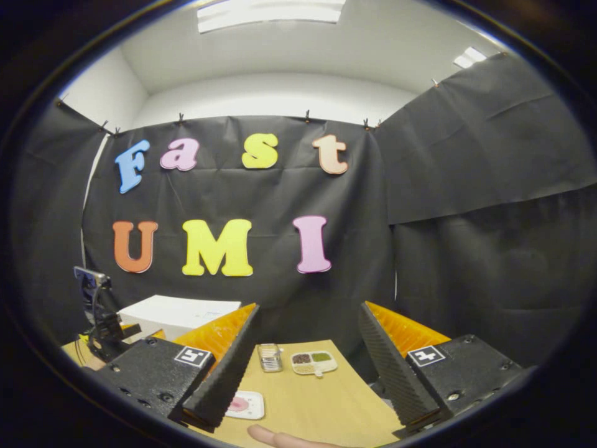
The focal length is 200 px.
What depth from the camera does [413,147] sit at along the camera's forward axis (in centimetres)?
79.9

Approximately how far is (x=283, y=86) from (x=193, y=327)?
1.965 m

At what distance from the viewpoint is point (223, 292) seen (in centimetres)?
83.1

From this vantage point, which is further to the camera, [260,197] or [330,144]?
[330,144]

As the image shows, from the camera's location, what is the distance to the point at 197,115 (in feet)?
3.106

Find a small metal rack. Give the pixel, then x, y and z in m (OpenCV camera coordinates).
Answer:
(270, 358), at (-0.096, 0.505, 0.519)

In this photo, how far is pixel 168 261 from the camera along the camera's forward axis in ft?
2.620

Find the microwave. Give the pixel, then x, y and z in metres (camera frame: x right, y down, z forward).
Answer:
(177, 314), at (-0.411, 0.342, 0.516)

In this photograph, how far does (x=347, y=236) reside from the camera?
39.00 inches

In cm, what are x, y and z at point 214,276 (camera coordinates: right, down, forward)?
(-39.0, 27.4, 84.0)

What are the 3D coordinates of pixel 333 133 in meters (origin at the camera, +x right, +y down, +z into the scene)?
(0.209, -0.621, 1.079)

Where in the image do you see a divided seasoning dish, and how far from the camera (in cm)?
[314,361], 56.2 cm

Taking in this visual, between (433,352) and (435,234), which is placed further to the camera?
(435,234)

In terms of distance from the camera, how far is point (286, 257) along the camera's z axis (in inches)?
35.72

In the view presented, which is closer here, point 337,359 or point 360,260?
point 337,359

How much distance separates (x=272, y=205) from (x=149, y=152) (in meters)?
0.833

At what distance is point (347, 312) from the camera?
3.024 ft

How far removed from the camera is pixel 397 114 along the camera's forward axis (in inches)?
34.18

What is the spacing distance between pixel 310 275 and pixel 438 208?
2.229 ft

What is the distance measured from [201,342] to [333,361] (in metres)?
0.701
